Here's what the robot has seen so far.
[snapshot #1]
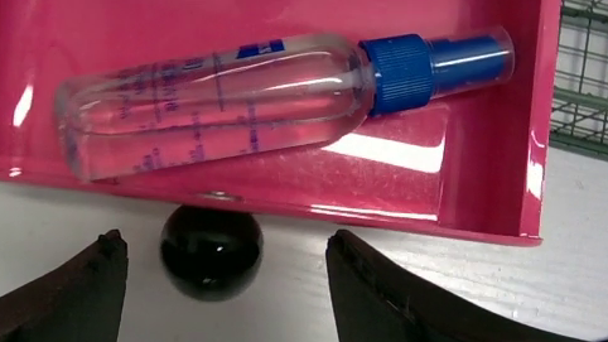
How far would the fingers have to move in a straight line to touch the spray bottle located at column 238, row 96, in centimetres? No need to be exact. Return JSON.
{"answer_cm": 4}
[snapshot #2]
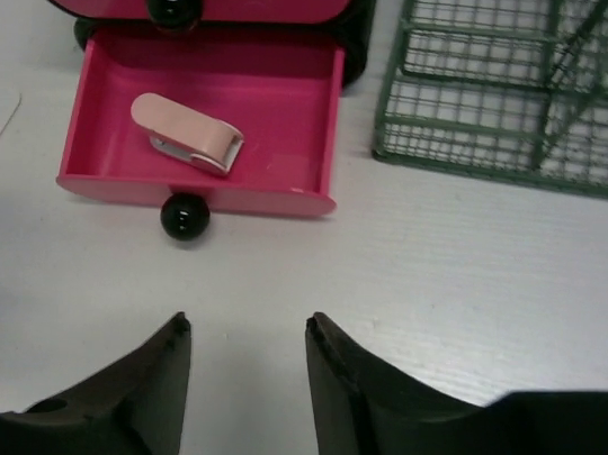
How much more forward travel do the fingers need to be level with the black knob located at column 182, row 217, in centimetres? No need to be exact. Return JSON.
{"answer_cm": 11}
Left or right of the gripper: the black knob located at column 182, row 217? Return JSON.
{"answer": "left"}
